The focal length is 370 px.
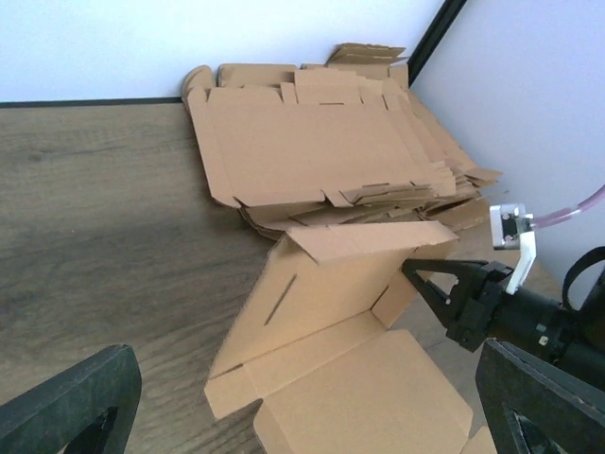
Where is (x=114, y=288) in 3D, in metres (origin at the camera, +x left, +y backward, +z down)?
(0.205, -0.394, 0.062)

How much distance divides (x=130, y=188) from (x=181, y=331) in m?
0.20

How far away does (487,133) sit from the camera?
0.78m

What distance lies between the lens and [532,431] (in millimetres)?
79

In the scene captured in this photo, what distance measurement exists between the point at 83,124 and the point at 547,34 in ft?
2.57

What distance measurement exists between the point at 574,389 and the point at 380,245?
0.18 m

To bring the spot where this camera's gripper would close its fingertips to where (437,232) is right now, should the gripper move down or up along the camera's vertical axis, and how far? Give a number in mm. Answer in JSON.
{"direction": "up", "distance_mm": 33}

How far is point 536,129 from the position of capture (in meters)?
0.70

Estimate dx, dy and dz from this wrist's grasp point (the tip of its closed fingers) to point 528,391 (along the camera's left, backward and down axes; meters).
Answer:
(-0.045, 0.020, -0.002)

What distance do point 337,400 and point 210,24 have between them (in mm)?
552

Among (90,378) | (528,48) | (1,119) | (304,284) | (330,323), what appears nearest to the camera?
(90,378)

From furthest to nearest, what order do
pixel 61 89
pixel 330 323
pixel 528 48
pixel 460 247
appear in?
pixel 528 48 > pixel 460 247 > pixel 61 89 > pixel 330 323

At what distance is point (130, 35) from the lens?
0.52 m

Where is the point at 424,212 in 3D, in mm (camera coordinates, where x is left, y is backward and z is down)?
(-205, -641, -31)

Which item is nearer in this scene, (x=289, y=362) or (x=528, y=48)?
(x=289, y=362)

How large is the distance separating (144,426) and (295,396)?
0.15m

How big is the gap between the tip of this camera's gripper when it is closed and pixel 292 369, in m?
0.22

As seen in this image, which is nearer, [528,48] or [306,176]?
[306,176]

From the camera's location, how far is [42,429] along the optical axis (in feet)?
0.21

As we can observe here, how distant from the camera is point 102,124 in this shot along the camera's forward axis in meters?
0.52

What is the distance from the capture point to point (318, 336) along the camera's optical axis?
34.8 cm

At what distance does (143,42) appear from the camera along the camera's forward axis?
1.754ft

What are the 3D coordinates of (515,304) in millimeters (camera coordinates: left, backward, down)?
(-180, -316, 64)

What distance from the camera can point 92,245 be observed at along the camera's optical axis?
41.3cm

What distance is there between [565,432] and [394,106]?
73.4 centimetres

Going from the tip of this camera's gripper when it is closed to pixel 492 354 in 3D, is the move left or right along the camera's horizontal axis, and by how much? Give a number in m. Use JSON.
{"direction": "right", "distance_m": 0.045}

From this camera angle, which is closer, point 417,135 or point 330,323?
point 330,323
